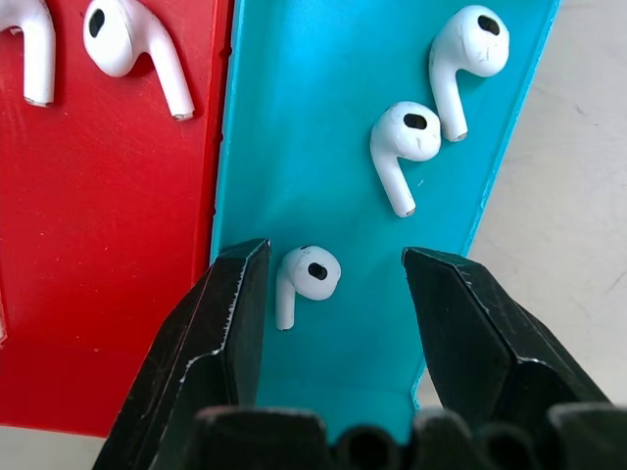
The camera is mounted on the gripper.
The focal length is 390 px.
1. distance from camera to the spot at (34, 65)? (Unit: inches) Number only.
3.8
2. Check whether the camera can see a single earbud.
yep
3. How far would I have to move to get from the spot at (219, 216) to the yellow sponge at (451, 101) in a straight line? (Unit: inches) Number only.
not in the image
